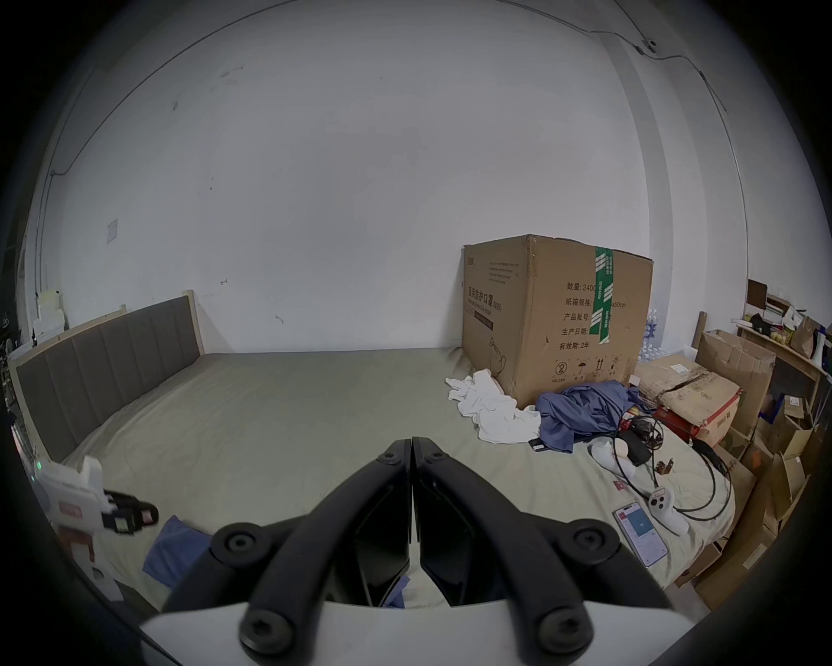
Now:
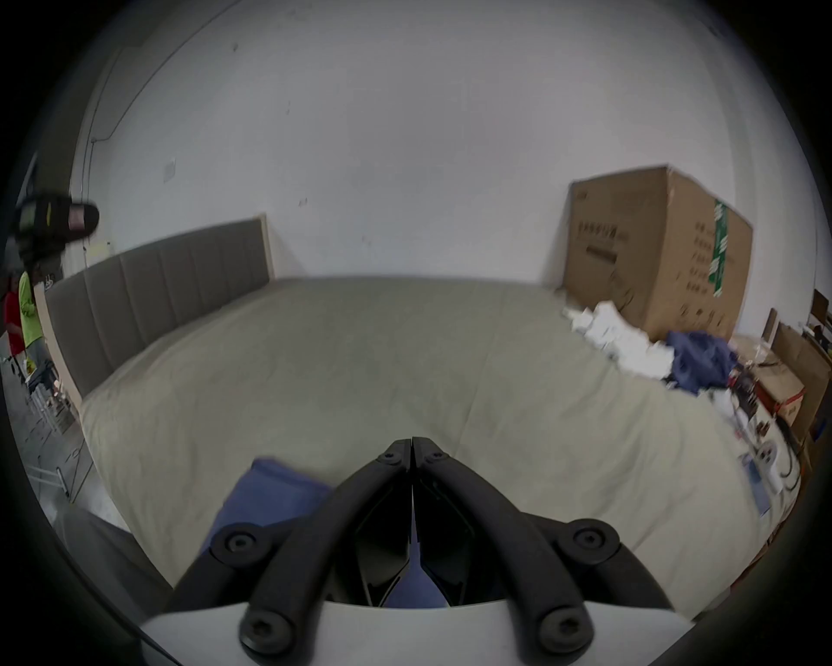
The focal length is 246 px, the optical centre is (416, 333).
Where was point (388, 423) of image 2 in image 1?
[271, 497]
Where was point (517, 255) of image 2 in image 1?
[414, 323]
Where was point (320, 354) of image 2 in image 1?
[232, 441]
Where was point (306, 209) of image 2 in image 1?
[227, 289]
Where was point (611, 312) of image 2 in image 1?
[486, 379]
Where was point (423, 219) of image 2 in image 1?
[326, 298]
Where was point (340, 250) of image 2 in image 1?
[258, 328]
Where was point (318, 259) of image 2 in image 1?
[241, 336]
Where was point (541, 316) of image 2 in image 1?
[422, 388]
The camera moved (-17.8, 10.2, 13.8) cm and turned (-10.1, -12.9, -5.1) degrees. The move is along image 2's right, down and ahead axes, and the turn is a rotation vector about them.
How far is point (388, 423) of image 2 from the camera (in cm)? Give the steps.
Same point in image 1: (271, 497)
Lens distortion: too large to triangulate
Depth ~ 33.2 cm
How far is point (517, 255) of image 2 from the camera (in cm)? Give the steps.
Same point in image 1: (414, 323)
Lens distortion: too large to triangulate
Depth ~ 101.2 cm
